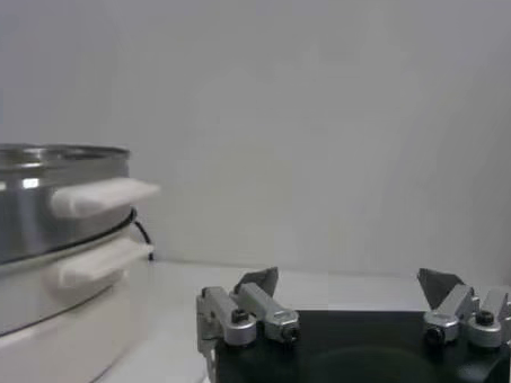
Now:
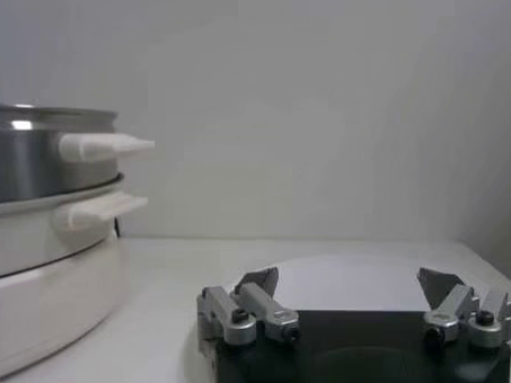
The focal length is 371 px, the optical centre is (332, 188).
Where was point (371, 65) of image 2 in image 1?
[410, 86]
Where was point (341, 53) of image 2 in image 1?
[376, 73]
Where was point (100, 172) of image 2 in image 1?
[102, 222]
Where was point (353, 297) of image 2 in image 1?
hidden
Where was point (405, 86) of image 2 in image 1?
[448, 107]
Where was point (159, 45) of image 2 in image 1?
[190, 70]
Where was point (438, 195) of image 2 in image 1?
[484, 228]
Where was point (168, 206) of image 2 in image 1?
[198, 230]
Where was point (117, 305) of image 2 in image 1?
[129, 347]
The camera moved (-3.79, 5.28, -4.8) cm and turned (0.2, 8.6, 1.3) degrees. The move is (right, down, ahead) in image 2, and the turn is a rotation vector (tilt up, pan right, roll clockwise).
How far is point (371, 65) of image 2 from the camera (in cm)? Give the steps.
In image 1: (410, 86)
Lens distortion: small
Without the rotation = (410, 86) rotated by (-0.2, -8.6, -1.3) degrees = (351, 88)
Disparity in y = 88 - 65 = 23 px
Pixels from centre = 88 - 188 = -100 px
Depth = (focal length * move down - pixels from centre * move ahead) / disparity = (371 * 5.28 - (-100) * (-4.8)) / 23 = (1958.88 - 480) / 23 = 1478.88 / 23 = 64.3 cm
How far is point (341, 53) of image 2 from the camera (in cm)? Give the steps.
In image 1: (376, 73)
Lens distortion: small
Without the rotation = (376, 73) rotated by (-0.2, -8.6, -1.3) degrees = (318, 75)
Disparity in x = 318 - 341 = -23 px
Pixels from centre = 318 - 332 = -14 px
Depth = (focal length * move right - pixels from centre * move ahead) / disparity = (371 * (-3.79) - (-14) * (-4.8)) / (-23) = (-1406.09 - 67.2) / (-23) = -1473.29 / (-23) = 64.1 cm
